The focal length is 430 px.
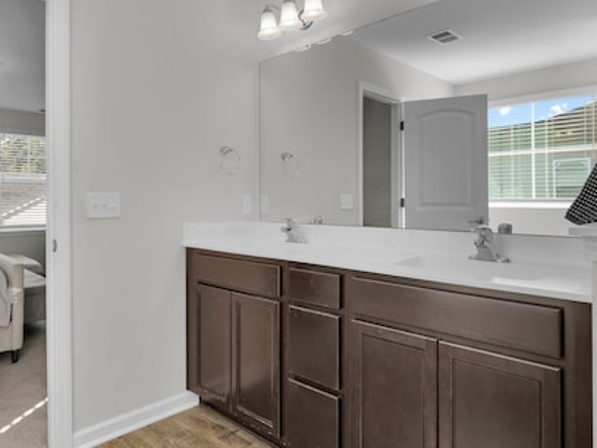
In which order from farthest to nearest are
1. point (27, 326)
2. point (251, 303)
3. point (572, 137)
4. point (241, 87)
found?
point (27, 326) → point (241, 87) → point (251, 303) → point (572, 137)

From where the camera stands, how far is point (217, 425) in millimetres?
2226

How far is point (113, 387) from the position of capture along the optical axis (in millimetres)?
2077

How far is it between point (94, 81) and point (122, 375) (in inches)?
56.9

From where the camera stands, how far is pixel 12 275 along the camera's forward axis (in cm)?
297

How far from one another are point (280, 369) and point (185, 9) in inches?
76.9

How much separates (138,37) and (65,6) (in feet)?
1.23

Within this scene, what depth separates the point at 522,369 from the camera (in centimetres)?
130

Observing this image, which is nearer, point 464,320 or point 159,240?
point 464,320

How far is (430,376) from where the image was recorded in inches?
57.8

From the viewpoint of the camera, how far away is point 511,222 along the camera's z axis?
5.83ft

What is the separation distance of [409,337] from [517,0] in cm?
137

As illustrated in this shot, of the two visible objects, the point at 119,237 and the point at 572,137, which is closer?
the point at 572,137

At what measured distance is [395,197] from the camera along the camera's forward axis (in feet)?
6.90

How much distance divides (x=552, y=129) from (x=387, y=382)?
111 centimetres

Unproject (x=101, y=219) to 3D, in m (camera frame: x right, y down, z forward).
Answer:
(-0.95, -0.02, 1.98)

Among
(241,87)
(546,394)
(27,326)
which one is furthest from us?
(27,326)

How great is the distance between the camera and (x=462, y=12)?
6.15 ft

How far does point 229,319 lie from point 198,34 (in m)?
1.60

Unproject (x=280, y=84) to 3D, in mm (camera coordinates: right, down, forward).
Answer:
(-115, -860, 2599)

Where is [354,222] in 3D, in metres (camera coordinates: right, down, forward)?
(0.28, -0.01, 2.28)

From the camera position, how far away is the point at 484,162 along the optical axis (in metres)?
1.84

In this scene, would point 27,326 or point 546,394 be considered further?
point 27,326
